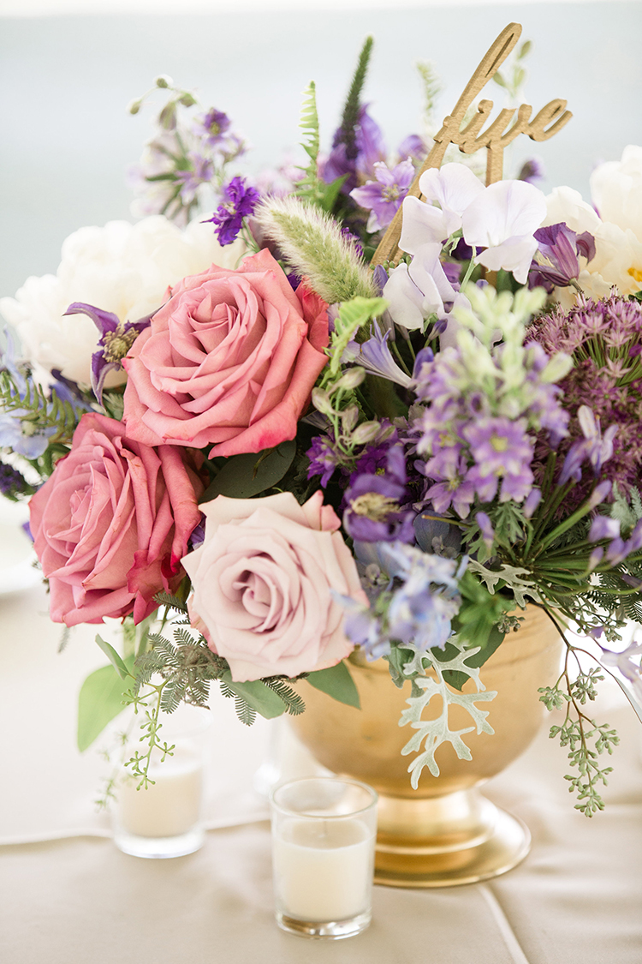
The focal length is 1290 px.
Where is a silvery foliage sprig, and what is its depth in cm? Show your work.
Pixel: (448, 700)
Opposite edges: (434, 775), (451, 638)
Apparent span = sqrt((451 - 434)**2 + (775 - 638)**2) = 138 px
Physical span ~ 6.0 cm
Distance from the camera = focal length * physical span / apparent span = 1290 * 6.0 / 138 = 56.1 cm
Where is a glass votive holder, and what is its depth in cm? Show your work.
Pixel: (323, 856)
Opposite edges: (323, 777), (323, 937)
Apparent span = 937 - 777 = 160 px
Physical span ~ 7.9 cm
Distance from the camera = focal length * physical span / apparent span = 1290 * 7.9 / 160 = 63.7 cm
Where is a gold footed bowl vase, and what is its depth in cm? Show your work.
Pixel: (453, 797)
Opposite edges: (376, 882), (537, 608)
Apparent span = sqrt((537 - 376)**2 + (882 - 608)**2) = 318 px
Physical span ~ 16.7 cm
Distance from the camera = focal length * physical span / apparent span = 1290 * 16.7 / 318 = 67.7 cm
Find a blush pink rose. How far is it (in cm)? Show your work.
Pixel: (111, 524)
Opposite edges: (89, 621), (121, 422)
Apparent span = sqrt((121 - 89)**2 + (621 - 422)**2) = 202 px
Physical span ~ 9.0 cm
Distance from the camera = focal length * physical span / apparent span = 1290 * 9.0 / 202 = 57.5 cm
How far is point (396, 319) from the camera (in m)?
0.573
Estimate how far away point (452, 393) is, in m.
0.465
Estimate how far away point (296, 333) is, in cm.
55.9
